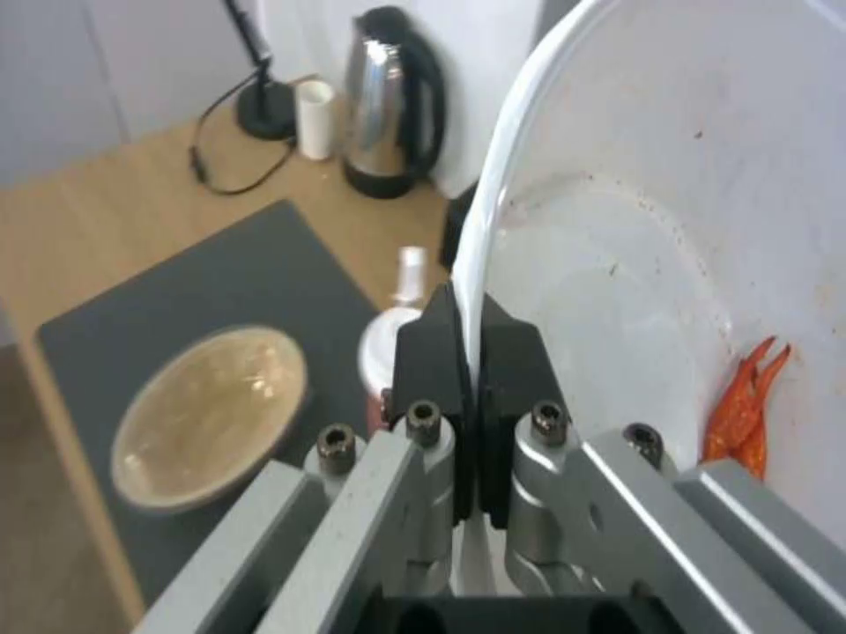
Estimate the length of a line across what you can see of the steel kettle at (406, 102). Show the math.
Real size ≈ 17.8 cm
Opposite edges: (347, 100), (445, 104)
Apparent size = √((445 - 347)² + (104 - 100)²) = 98 px
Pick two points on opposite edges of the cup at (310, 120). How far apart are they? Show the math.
Real size ≈ 7.3 cm
Opposite edges: (296, 120), (334, 120)
Apparent size = 334 - 296 = 38 px
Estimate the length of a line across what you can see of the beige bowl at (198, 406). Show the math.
Real size ≈ 14.8 cm
Opposite edges: (165, 365), (250, 470)
Apparent size = √((250 - 165)² + (470 - 365)²) = 135 px
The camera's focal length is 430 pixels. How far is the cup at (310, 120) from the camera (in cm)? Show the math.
Distance from the camera = focal length × real size / apparent size = 430 × 7.3 / 38 = 82.6 cm
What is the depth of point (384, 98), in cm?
73.0
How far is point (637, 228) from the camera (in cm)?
20.1
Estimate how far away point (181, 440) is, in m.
0.506
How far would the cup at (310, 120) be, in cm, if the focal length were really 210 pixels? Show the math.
Distance from the camera = focal length × real size / apparent size = 210 × 7.3 / 38 = 40.3 cm
